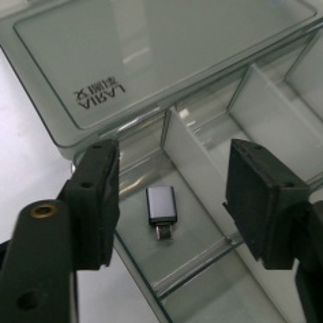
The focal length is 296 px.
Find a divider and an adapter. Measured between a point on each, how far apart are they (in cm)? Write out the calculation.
Divider: pixel (192, 169), depth ≈ 14.5 cm
Adapter: pixel (161, 206), depth ≈ 14.7 cm
Offset across the image ≈ 2.4 cm
Depth offset = 14.7 - 14.5 = 0.2 cm
Distance = √(offset across the image² + depth offset²) = √(2.4² + 0.2²) = 2.4 cm
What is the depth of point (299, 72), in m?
0.181
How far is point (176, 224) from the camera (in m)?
0.152
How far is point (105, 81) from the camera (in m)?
0.169
